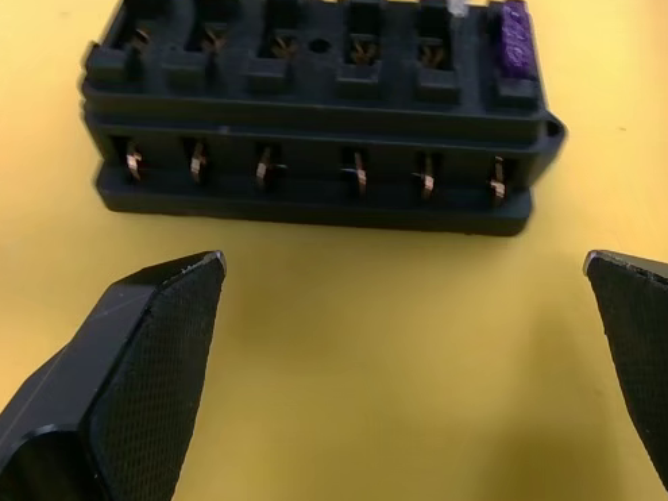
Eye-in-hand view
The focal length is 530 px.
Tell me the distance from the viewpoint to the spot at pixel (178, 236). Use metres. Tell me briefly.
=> About 0.122 m.
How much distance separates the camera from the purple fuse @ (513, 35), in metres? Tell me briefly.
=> Roughly 0.104 m.
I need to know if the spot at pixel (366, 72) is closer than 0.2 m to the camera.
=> Yes.
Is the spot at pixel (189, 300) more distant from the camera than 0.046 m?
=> Yes.
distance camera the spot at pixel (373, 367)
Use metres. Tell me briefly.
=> It's 0.103 m away.
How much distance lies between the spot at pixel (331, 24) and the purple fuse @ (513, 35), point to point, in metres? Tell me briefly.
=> Approximately 0.039 m.
